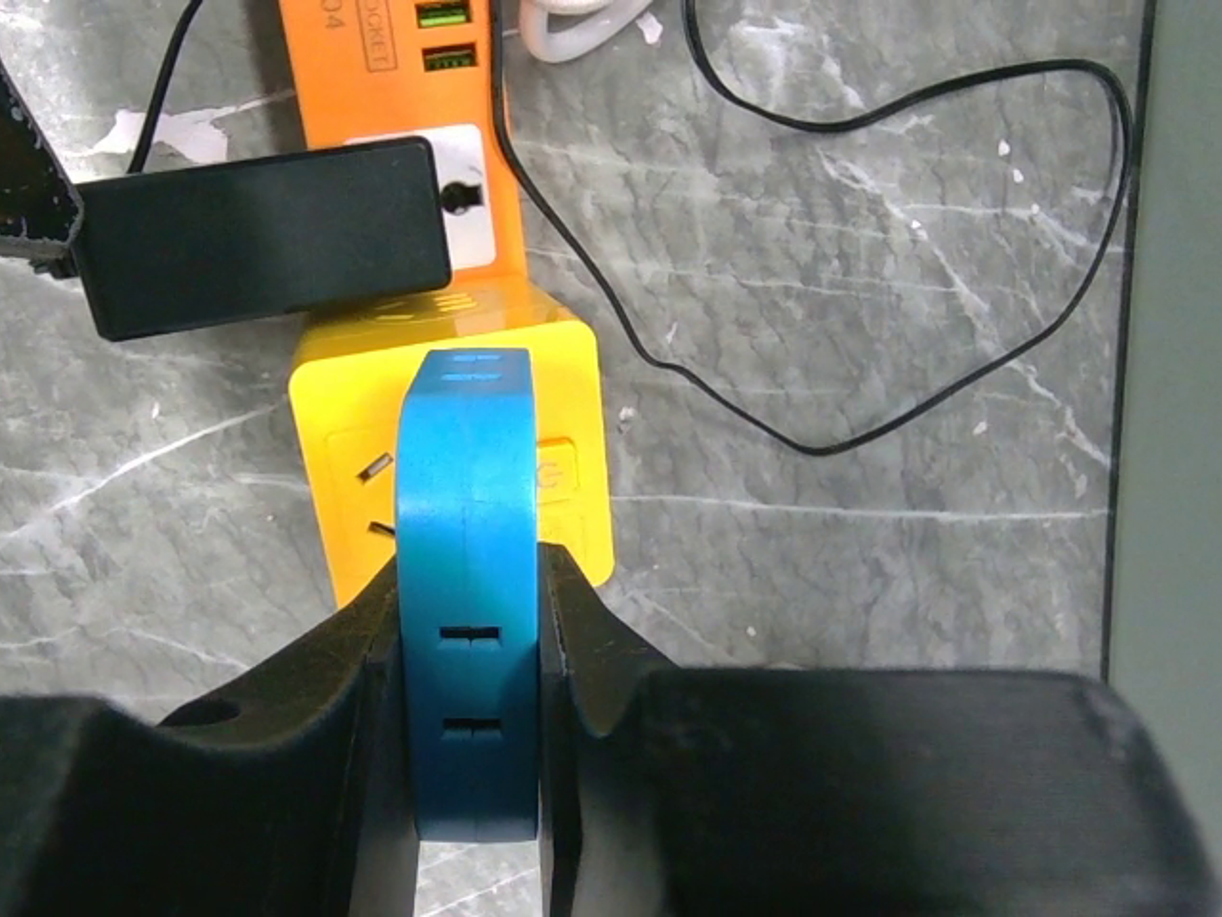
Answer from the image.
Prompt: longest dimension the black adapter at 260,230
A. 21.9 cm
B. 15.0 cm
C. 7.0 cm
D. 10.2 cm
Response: C

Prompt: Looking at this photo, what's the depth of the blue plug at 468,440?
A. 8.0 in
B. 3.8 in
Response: B

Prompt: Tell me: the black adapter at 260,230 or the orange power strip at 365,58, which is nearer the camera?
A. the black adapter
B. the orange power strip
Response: A

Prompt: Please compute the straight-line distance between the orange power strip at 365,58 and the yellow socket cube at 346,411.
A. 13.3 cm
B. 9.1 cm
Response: B

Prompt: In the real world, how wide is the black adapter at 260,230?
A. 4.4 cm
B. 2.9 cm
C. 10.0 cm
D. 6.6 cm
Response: B

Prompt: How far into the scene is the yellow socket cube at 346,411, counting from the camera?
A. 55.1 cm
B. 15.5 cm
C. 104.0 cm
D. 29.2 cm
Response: B

